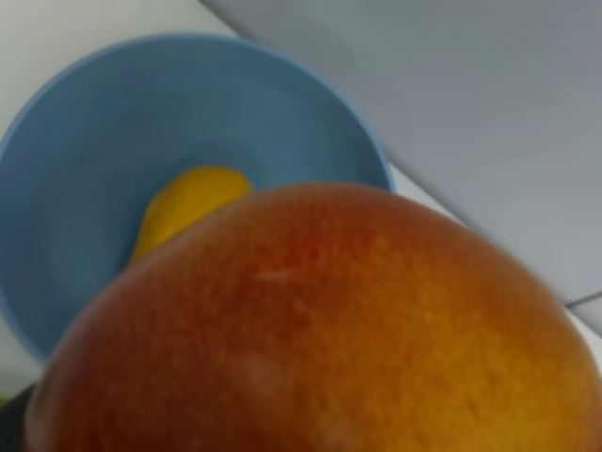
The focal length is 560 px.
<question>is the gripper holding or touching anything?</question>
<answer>it seems to be holding the big red and orange fruit right in front of the camera, though the grip itself isn't clearly visible.</answer>
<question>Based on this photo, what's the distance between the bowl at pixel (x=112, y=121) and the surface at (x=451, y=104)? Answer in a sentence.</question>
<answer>It comes to 190mm.</answer>
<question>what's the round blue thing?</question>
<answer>a bowl</answer>
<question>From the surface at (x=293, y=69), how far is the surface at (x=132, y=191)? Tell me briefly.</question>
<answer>About 122mm.</answer>
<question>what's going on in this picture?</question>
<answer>a large reddish-orange fruit, which looks like a mango, is right up close to the camera, with a blue bowl holding something yellow behind it on a white surface.</answer>
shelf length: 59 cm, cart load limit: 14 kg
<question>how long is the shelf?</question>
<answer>59 cm</answer>
